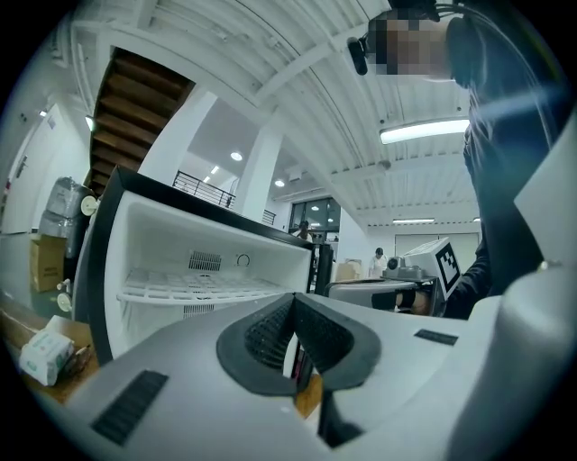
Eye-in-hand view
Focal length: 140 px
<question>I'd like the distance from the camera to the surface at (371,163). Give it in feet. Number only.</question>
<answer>6.8</answer>
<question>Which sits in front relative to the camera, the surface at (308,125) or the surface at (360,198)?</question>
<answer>surface at (308,125)</answer>
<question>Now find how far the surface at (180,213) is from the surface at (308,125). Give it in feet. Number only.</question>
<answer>6.9</answer>
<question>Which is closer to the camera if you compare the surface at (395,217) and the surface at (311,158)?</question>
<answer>surface at (311,158)</answer>
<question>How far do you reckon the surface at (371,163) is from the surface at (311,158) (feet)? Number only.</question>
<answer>3.6</answer>
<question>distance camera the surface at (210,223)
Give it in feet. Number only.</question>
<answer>0.5</answer>
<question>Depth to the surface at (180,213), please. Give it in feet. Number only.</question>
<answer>0.4</answer>
